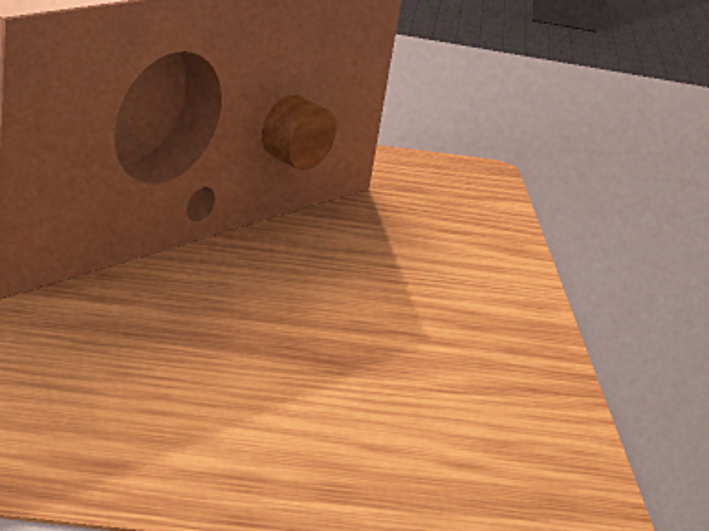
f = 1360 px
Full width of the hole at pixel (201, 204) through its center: 1.2 cm
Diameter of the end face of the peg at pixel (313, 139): 2.1 cm
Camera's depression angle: 26°
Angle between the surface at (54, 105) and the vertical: 0°
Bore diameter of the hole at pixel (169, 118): 4.1 cm
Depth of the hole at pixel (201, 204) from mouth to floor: 0.5 cm
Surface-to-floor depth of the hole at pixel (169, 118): 1.6 cm
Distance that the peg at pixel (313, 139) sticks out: 1.2 cm
